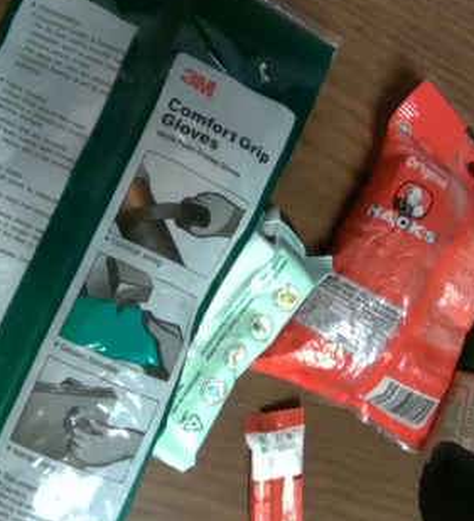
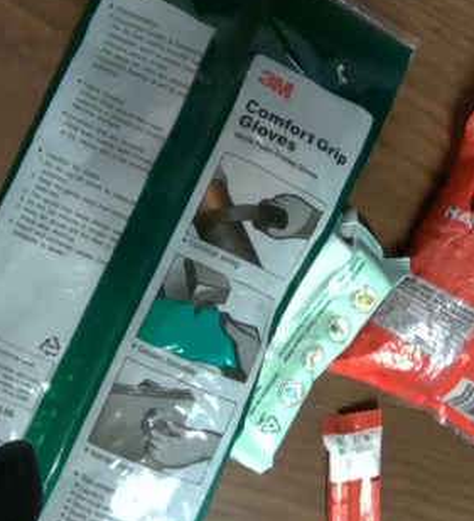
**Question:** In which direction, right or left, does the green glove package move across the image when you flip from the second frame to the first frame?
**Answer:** left

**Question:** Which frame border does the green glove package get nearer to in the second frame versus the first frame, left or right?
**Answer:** right

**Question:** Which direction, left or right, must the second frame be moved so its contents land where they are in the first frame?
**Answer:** left

